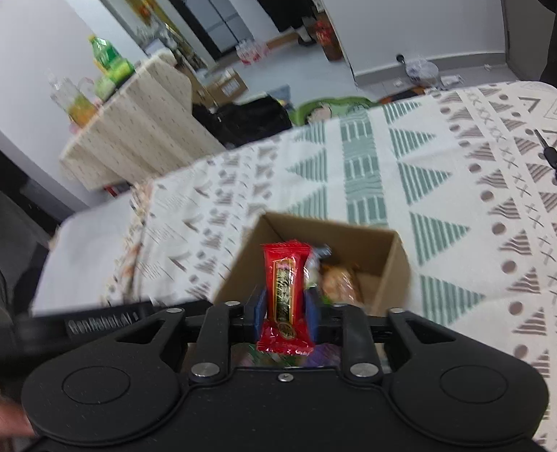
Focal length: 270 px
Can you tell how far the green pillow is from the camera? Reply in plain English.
I can't see the green pillow here.
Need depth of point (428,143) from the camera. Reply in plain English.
Maybe 34.5 centimetres.
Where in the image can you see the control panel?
I'd need a view that shows the control panel, and this one doesn't.
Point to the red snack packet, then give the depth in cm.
(285,293), 13.9 centimetres
